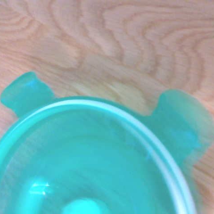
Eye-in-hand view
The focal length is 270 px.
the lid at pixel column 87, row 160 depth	0.192 m
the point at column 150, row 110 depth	0.178 m
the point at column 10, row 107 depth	0.240 m
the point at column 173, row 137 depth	0.168 m
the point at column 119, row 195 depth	0.177 m
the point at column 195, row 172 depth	0.159 m
